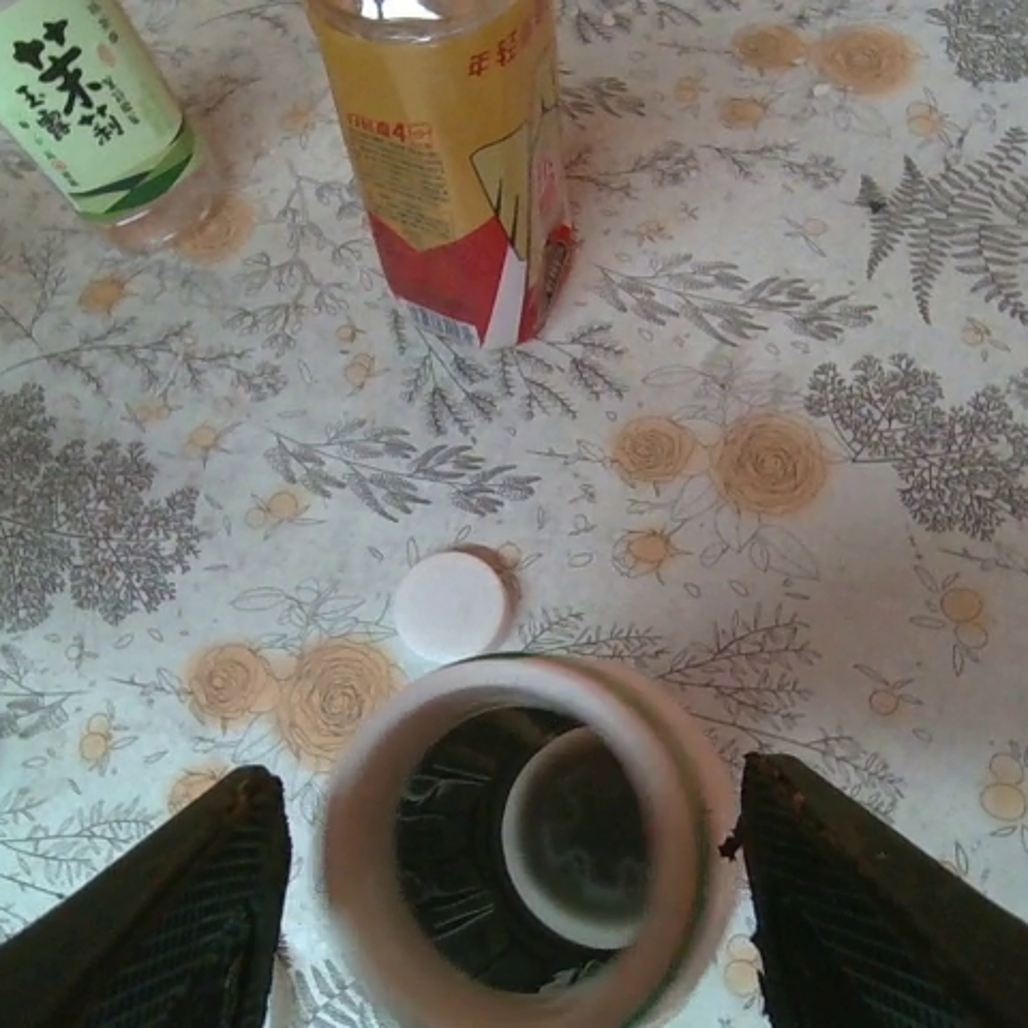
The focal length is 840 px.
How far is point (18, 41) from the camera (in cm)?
26.5
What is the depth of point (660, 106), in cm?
35.9
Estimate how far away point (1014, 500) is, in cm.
28.0
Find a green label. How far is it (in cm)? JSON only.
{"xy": [61, 69], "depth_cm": 27.8}
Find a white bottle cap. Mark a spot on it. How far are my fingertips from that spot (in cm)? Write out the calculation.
Where the fingertips would meet: at (513, 801), depth ≈ 9.6 cm
White bottle cap: at (452, 605), depth ≈ 28.2 cm
Ahead = object depth − fingertip depth = 28.2 − 9.6 = 18.6 cm
Right of the fingertips ≈ -1.6 cm
Down from the fingertips ≈ -0.4 cm
Straight-line distance = √(ahead² + right² + down²) = √(18.6² + (-1.6)² + (-0.4)²) = 18.7 cm
